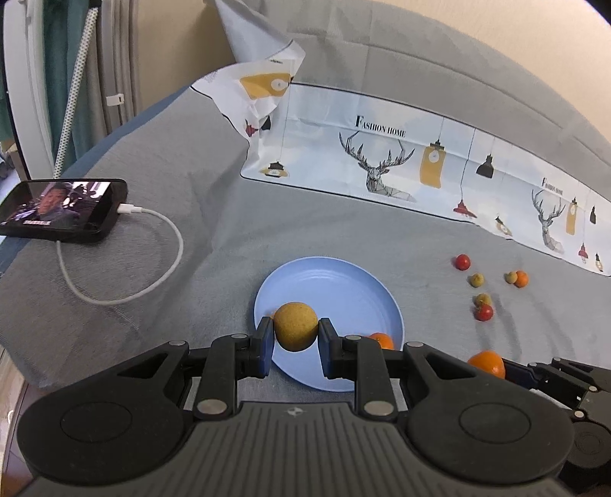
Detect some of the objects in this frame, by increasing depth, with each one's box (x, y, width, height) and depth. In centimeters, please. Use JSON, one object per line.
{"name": "orange fruit", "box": [369, 332, 25, 18], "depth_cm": 32.7}
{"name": "light blue plate", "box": [254, 257, 150, 135], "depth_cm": 39.2}
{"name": "small red tomato", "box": [475, 304, 19, 17], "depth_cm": 40.2}
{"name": "orange fruit", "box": [514, 270, 15, 18], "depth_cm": 47.4}
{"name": "small red tomato", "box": [455, 254, 16, 17], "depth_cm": 47.9}

